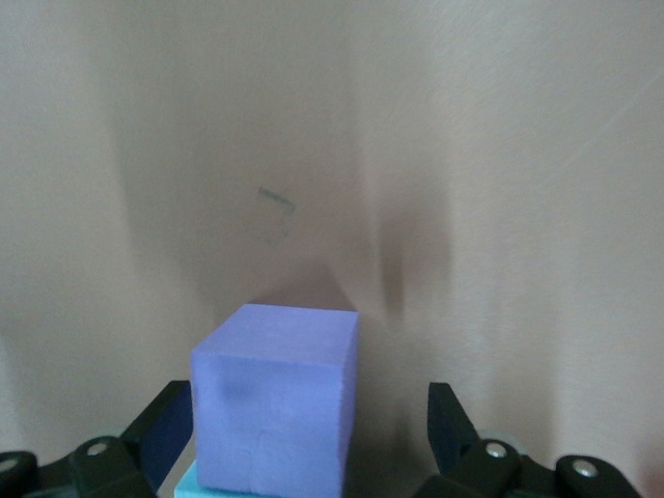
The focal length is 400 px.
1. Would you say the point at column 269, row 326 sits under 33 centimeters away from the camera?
yes
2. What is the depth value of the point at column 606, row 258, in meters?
0.181
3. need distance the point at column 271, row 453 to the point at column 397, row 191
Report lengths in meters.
0.124
